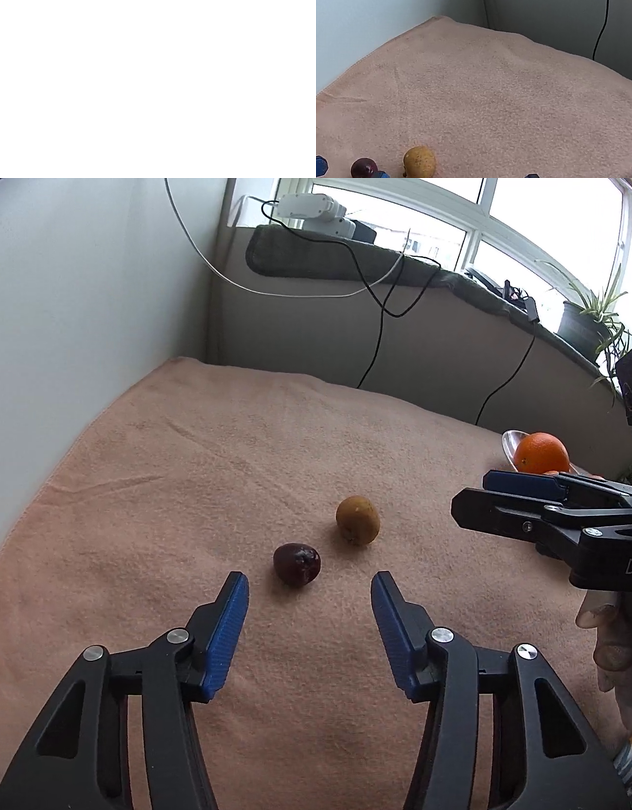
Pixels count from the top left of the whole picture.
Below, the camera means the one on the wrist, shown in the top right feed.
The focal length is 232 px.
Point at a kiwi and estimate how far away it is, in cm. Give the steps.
Location: (419, 164)
Edges: (403, 165), (436, 165)
Apparent span = 436 - 403 = 33 px
Physical span ≈ 2.6 cm
Distance from the camera = focal length · physical span / apparent span = 232 · 2.6 / 33 = 18.3 cm
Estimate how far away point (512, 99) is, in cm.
22.3
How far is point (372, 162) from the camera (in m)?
0.19
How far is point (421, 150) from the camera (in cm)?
18.2
